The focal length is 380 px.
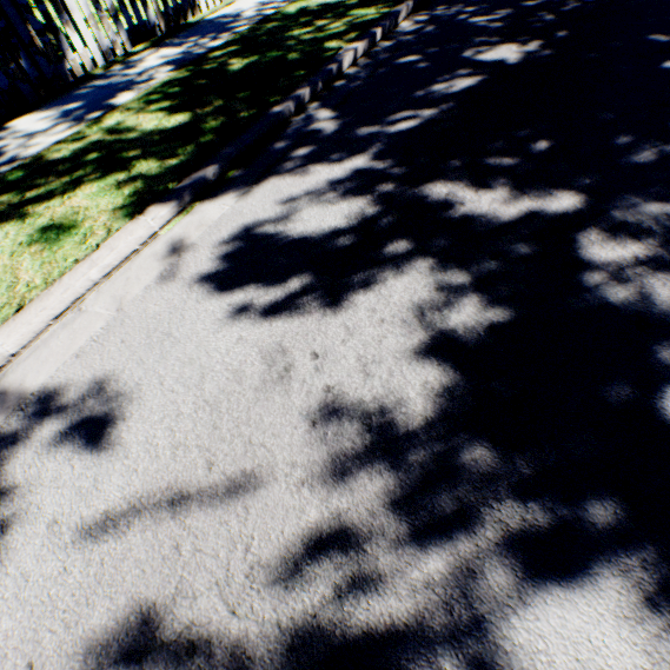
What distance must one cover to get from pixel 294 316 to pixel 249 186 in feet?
5.33

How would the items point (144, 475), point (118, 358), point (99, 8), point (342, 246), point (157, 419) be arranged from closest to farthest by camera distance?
1. point (144, 475)
2. point (157, 419)
3. point (118, 358)
4. point (342, 246)
5. point (99, 8)

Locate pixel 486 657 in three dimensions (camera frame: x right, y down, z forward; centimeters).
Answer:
(54, 115, 131)

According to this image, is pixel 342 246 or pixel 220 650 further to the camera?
pixel 342 246

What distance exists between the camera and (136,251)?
2964 mm

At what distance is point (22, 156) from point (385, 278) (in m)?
4.17

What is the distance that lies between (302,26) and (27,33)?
3470mm

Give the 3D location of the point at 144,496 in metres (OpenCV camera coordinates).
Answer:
(-0.93, 0.78, 1.80)

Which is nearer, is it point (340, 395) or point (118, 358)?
point (340, 395)

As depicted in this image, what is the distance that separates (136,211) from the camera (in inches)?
123

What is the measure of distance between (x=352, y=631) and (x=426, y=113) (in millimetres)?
4179

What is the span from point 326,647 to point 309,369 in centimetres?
124

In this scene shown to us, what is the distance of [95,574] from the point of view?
5.32ft

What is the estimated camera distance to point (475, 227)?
2695mm

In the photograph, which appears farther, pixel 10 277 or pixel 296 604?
pixel 10 277

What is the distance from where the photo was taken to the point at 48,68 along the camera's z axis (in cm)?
502

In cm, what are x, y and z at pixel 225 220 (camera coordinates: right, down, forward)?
(-89, -93, 310)

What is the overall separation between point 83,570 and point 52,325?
1671mm

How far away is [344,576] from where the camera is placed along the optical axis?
4.95 feet

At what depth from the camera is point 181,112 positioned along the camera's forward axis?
419cm

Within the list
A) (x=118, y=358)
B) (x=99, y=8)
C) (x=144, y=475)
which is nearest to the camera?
(x=144, y=475)

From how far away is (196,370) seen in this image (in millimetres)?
2224

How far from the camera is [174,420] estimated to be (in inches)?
80.1
